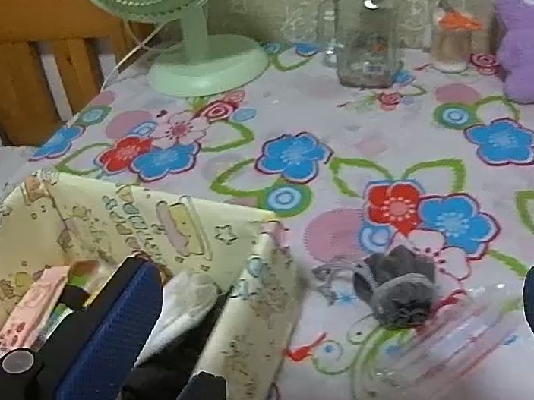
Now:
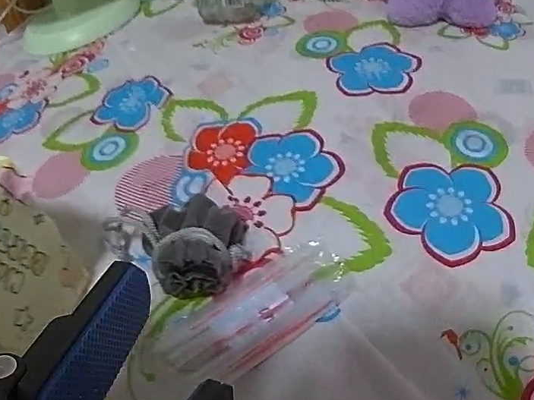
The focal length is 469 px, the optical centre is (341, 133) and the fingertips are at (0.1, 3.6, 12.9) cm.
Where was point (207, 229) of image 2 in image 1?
[424, 275]
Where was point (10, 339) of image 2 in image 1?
[261, 367]
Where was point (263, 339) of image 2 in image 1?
[470, 360]
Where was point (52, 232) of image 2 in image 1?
[292, 276]
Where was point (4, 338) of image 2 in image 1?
[259, 367]
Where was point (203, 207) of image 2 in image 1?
[410, 257]
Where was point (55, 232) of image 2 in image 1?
[294, 275]
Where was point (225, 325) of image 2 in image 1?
[443, 350]
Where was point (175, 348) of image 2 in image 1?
[403, 369]
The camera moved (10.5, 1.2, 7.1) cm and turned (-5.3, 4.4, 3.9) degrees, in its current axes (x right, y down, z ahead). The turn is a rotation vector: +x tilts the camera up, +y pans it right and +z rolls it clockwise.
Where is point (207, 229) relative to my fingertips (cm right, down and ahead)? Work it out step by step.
Same point in image 1: (424, 275)
Lens distortion: small
With the camera's turn undone = (424, 275) rotated by (5.3, -4.4, -3.9) degrees = (394, 223)
Shift in x = 394 − 207 = 187 px
Pixels from centre = 394 − 341 = 53 px
Depth = (focal length × move right − pixels from centre × move ahead) ÷ shift = (469 × 10.5 − 53 × 7.1) ÷ 187 = (4924.5 − 376.3) ÷ 187 = 4548.2 ÷ 187 = 24.3 cm
Right of the camera ≈ -7.3 cm
Down from the camera ≈ 5.2 cm
From the fingertips = (right, down, depth) − fingertips = (-7.3, 5.2, 24.3) − (0.1, 3.6, 12.9) = (-7.4, 1.6, 11.4) cm
Would the fingertips close on that exact spot? no
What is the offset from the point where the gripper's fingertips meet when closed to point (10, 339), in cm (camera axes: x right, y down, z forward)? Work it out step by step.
Same point in image 1: (261, 367)
Lens distortion: too large to triangulate
Depth ≈ 16.7 cm
Right of the camera ≈ -15.9 cm
Down from the camera ≈ 9.9 cm
From the fingertips = (right, down, depth) − fingertips = (-15.9, 9.9, 16.7) − (0.1, 3.6, 12.9) = (-16.0, 6.3, 3.8) cm
Would the fingertips close on that exact spot? no
